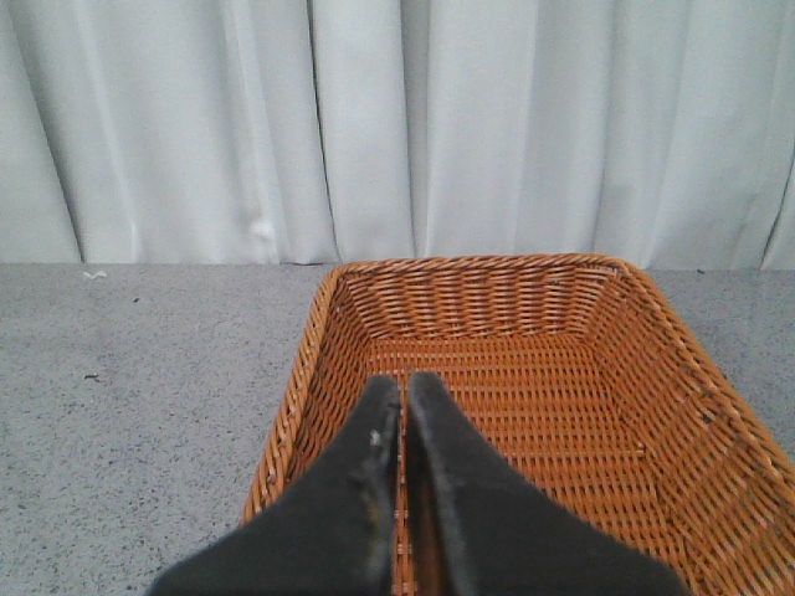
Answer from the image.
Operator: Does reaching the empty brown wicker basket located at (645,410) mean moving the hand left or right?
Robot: Right, that's it.
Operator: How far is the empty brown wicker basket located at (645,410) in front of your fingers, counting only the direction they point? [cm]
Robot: 22.4 centimeters forward.
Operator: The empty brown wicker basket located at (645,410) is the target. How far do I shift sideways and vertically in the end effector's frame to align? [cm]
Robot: It's 15.4 centimeters right and 13.9 centimeters down.
